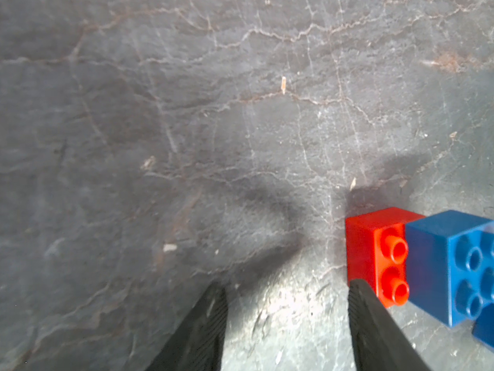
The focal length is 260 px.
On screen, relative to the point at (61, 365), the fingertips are higher.
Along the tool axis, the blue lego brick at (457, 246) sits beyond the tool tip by 1.1 centimetres.
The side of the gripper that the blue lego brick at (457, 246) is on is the right.
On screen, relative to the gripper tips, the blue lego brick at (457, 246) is higher.
